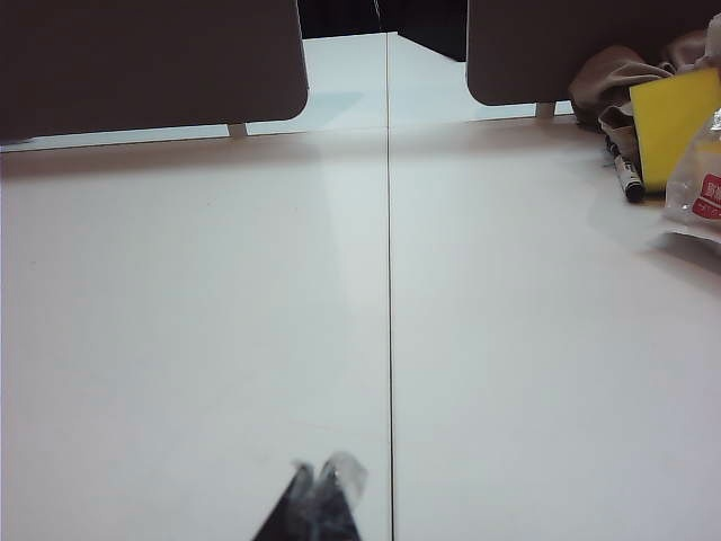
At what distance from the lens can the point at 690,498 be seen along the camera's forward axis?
8.80 inches

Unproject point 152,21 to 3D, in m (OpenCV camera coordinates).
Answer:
(-0.249, -0.287, 0.598)

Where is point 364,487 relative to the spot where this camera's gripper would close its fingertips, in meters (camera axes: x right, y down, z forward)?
(0.008, 0.065, 0.145)

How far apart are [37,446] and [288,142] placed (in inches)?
18.46

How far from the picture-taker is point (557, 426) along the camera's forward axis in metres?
0.261

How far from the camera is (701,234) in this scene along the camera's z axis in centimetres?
36.5

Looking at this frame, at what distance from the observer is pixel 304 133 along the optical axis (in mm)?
686

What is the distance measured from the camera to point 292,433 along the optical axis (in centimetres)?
27.1

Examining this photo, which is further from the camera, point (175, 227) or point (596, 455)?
point (175, 227)

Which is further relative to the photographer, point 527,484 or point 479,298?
point 479,298

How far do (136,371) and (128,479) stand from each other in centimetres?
8.1

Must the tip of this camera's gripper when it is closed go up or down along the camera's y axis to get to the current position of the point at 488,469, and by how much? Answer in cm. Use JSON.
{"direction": "down", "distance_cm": 5.8}

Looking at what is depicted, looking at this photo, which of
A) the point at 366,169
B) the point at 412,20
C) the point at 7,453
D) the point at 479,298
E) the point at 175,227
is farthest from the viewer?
the point at 412,20

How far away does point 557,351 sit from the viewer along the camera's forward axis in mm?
308

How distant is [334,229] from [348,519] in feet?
0.893

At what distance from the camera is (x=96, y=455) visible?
0.268 metres

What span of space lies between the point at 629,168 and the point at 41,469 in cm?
51.0

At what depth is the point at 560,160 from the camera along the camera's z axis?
55.0 cm

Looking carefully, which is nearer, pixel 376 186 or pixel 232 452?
pixel 232 452

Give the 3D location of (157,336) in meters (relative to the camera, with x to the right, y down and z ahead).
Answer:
(-0.142, 0.046, 0.348)

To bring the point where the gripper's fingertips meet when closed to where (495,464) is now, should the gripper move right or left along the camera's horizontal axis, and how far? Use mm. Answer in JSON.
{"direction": "right", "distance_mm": 70}

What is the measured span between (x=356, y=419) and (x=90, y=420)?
150mm

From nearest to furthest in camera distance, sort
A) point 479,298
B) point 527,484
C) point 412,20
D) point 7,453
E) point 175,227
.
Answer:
point 527,484 < point 7,453 < point 479,298 < point 175,227 < point 412,20

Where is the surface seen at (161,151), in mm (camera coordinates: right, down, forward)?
(-266, -152, 666)

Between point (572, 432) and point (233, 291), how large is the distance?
0.249 metres

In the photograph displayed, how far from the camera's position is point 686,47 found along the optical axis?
544mm

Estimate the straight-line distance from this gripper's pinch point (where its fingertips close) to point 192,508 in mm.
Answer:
176
